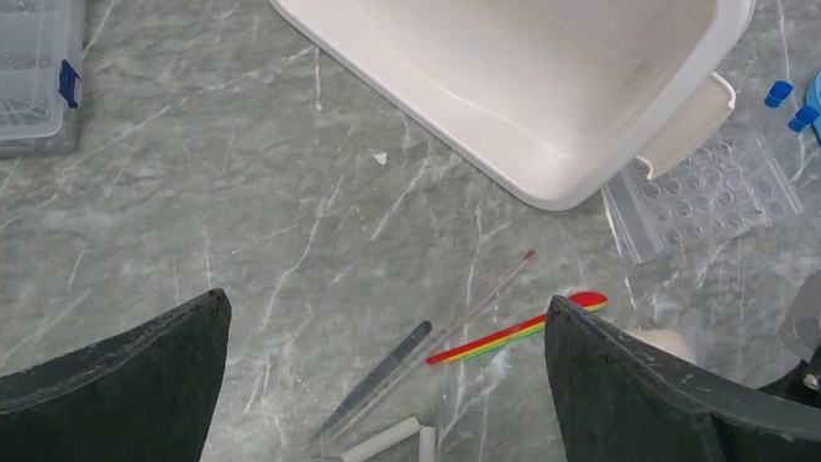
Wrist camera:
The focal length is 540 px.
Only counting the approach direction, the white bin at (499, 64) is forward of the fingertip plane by 32.9 cm.
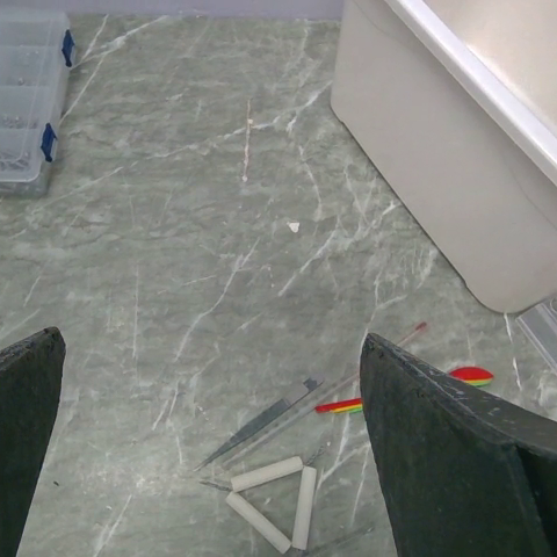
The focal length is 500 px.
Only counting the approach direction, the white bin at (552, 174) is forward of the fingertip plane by 14.1 cm.
